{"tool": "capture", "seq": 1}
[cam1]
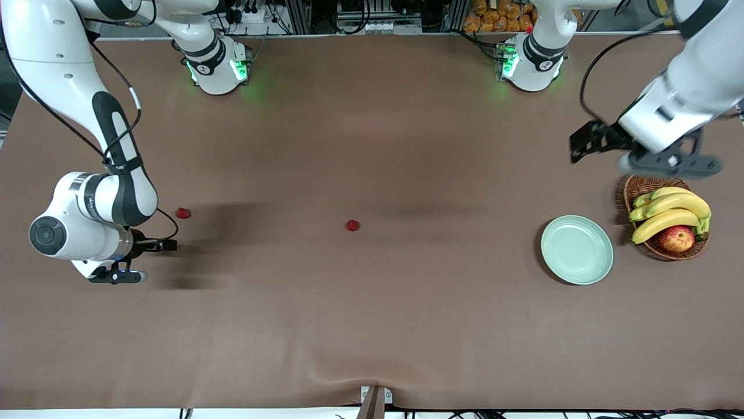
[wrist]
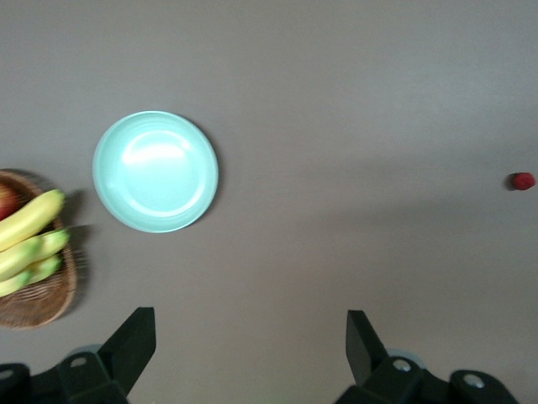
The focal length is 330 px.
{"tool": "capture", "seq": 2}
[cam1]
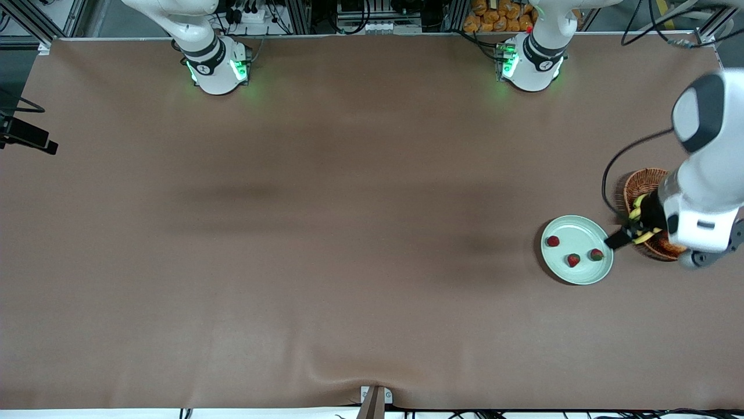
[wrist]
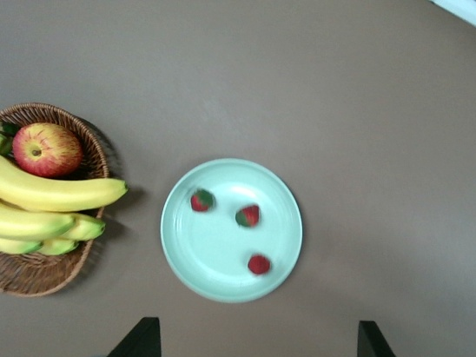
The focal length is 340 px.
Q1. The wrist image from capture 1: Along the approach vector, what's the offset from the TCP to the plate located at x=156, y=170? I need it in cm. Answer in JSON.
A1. {"result_cm": 39.2}

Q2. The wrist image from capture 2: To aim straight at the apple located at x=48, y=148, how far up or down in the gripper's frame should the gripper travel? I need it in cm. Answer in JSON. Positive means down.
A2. {"down_cm": -12.0}

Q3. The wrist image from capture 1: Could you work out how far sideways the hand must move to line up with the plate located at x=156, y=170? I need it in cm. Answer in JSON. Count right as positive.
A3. {"right_cm": -18.4}

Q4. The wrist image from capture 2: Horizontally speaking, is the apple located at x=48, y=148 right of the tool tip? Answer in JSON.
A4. {"result": false}

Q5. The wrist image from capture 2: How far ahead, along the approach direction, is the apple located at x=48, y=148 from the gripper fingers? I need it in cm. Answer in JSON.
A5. {"result_cm": 26.6}

